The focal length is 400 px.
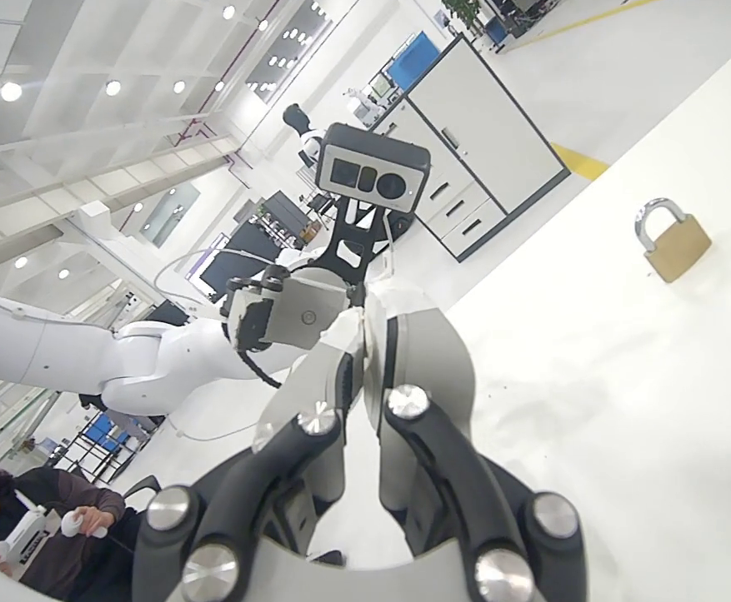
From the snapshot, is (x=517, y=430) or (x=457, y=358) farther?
(x=517, y=430)

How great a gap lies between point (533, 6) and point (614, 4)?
6.353 feet

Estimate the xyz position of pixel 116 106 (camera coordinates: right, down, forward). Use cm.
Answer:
(-316.8, -250.6, 480.0)

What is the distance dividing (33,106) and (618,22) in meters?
5.75

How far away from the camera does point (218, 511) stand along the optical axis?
64mm

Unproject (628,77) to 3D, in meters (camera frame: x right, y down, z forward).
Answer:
(1.734, -1.475, 2.633)

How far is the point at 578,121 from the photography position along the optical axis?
2732mm

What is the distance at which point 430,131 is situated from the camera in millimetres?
2297

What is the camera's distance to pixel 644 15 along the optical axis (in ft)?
10.45

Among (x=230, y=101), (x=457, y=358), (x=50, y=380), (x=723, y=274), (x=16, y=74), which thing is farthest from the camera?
(x=230, y=101)

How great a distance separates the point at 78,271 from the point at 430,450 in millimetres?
6680

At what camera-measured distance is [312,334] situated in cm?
24.8

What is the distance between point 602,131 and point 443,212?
100.9 centimetres

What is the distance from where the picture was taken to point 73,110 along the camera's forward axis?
4.26m

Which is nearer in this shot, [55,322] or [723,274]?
[723,274]

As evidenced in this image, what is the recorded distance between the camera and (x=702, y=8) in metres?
2.48

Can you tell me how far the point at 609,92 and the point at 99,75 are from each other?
503.0 centimetres

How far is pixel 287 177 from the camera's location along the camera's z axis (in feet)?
21.00

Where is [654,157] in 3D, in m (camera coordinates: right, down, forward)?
(0.322, -0.159, 0.449)

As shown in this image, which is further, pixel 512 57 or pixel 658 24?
pixel 512 57

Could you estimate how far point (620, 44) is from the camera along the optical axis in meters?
3.15

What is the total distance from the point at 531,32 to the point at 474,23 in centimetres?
80.5

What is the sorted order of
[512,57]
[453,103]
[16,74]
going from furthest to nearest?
[512,57] → [16,74] → [453,103]
